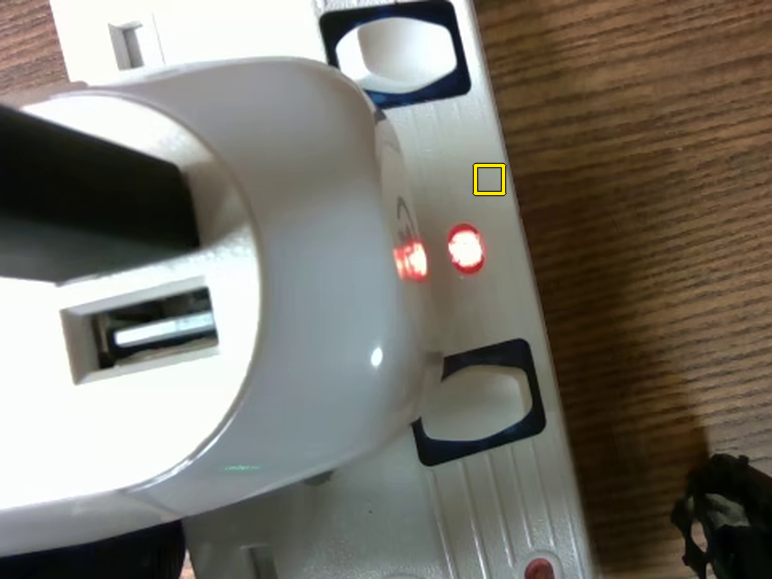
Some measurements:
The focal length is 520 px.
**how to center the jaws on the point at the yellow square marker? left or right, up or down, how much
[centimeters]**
right 1; up 5

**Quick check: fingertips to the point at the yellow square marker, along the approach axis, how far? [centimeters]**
1

